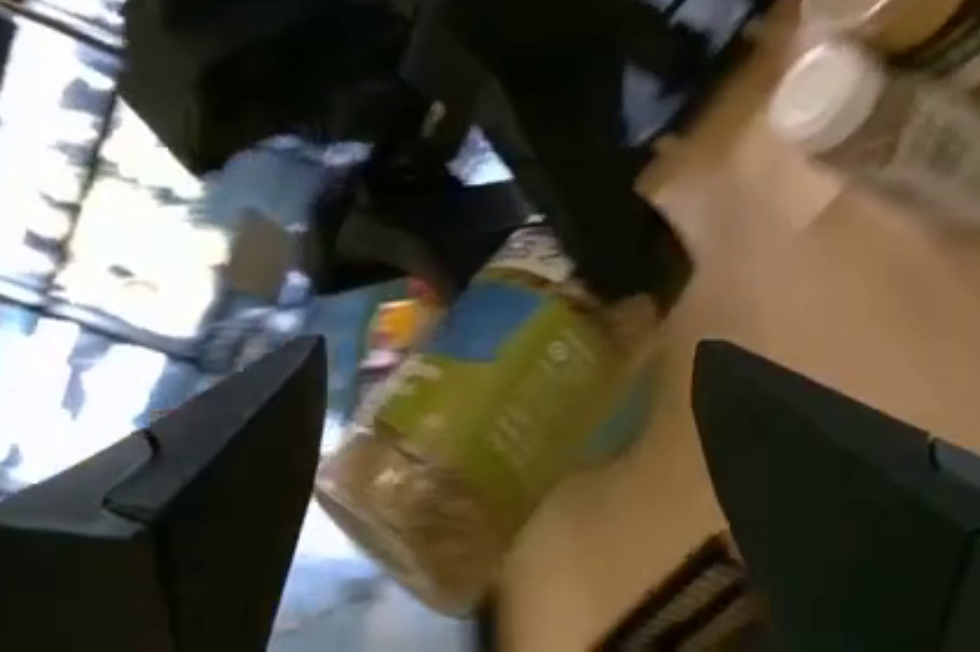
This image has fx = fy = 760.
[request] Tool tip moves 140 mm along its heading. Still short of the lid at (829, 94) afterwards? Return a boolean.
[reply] True
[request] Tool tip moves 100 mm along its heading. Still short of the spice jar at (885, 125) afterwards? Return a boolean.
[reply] True
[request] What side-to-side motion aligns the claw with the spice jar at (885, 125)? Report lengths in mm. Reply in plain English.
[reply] To line the gripper up with the spice jar at (885, 125), it needs to move 168 mm right.
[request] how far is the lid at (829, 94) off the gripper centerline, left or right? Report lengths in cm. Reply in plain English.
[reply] The horizontal offset in the image from the tool tip to the lid at (829, 94) is 14.6 cm right.
